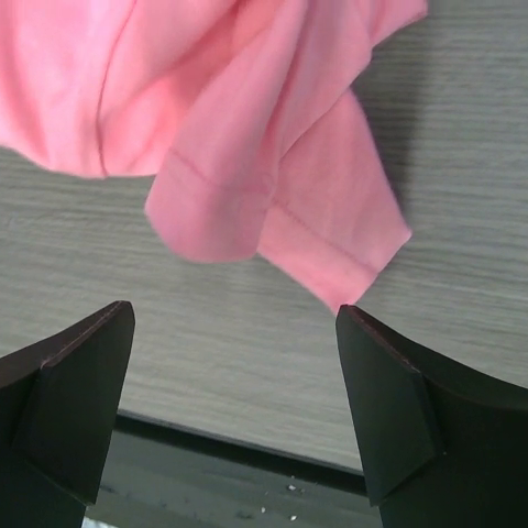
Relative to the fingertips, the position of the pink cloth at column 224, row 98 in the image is higher.
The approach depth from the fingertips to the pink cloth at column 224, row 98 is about 0.04 meters.
